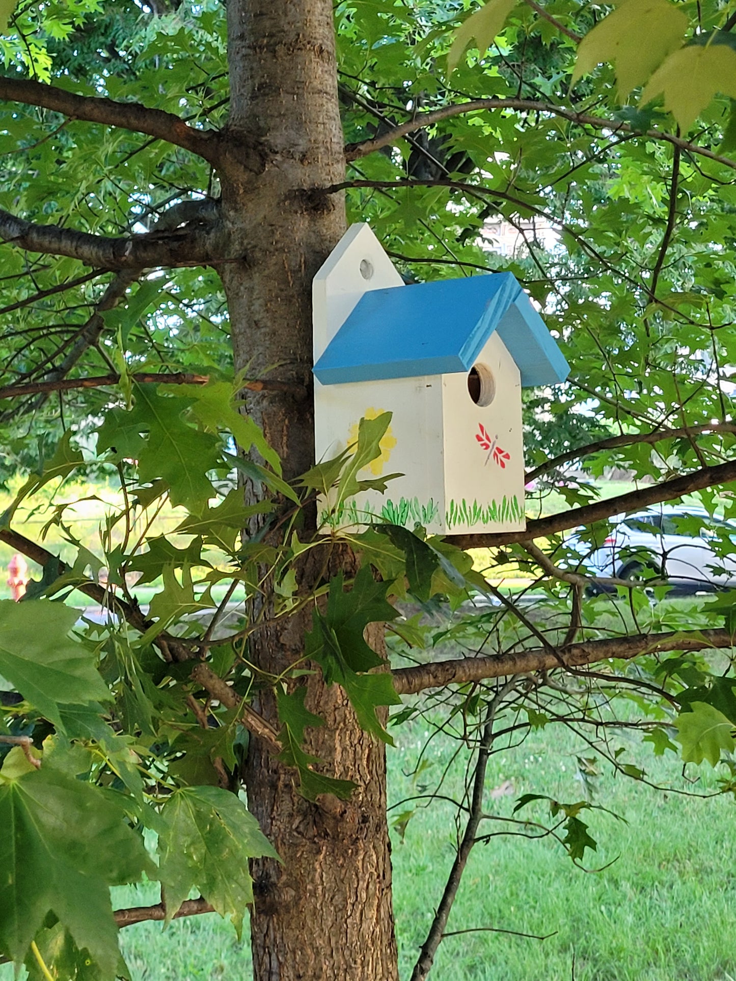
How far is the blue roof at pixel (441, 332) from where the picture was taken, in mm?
Around 1251 mm.
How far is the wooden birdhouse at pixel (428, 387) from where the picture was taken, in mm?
Around 1267 mm.
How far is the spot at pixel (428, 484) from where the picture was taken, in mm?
Around 1270 mm.
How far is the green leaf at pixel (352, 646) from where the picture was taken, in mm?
Around 1089 mm.
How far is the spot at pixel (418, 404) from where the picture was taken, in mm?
Around 1271 mm.
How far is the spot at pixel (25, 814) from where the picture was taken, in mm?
Around 801 mm.
